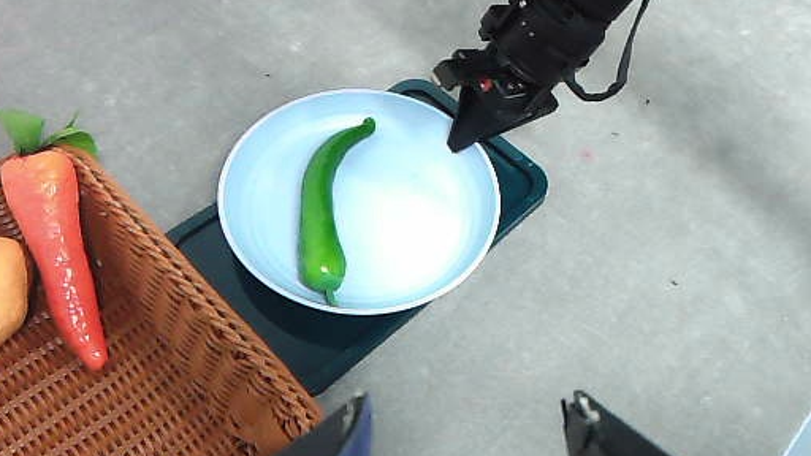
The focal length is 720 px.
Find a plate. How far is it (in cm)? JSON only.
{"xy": [418, 206], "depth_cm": 55.2}
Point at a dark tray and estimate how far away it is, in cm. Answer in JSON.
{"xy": [320, 345], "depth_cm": 48.3}
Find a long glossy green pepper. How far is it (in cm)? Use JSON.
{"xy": [320, 250], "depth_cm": 49.5}
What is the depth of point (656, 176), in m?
0.600
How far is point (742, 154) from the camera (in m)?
0.623
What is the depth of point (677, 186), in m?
0.597
